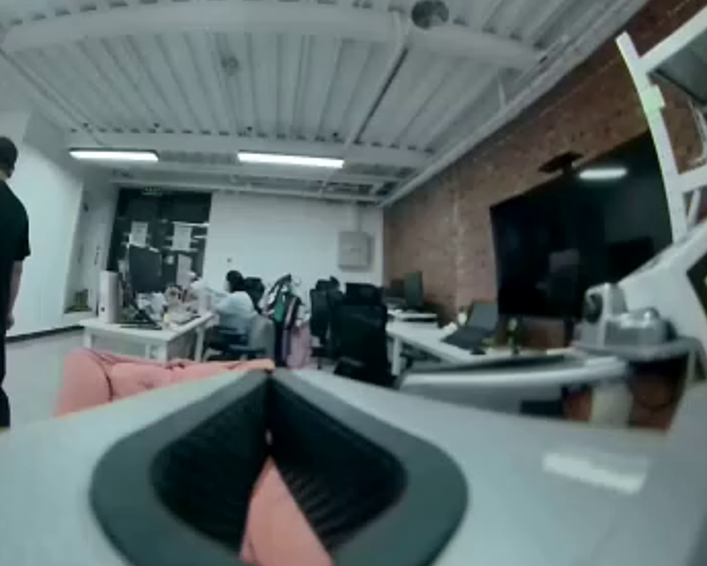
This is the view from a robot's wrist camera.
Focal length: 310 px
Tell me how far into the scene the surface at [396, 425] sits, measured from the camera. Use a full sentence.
From the viewpoint of this photo, the surface at [396, 425] is 3.2 inches away.

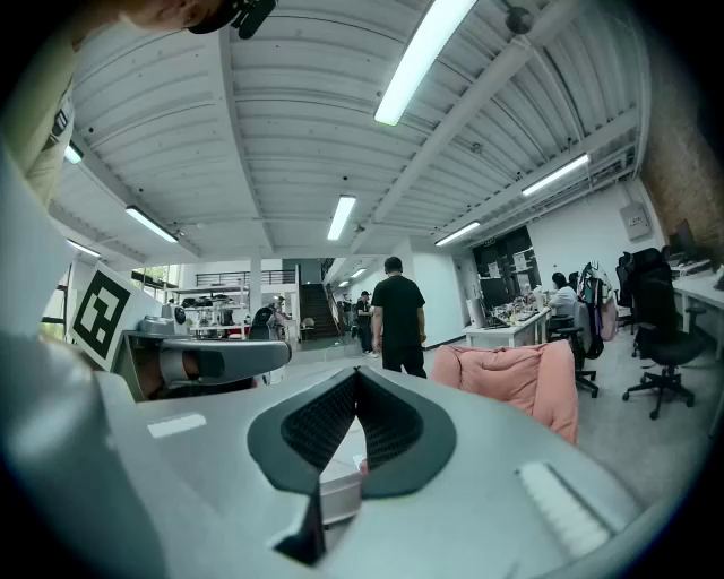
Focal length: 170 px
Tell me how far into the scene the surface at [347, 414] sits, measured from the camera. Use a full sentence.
From the viewpoint of this photo, the surface at [347, 414] is 3.6 inches away.

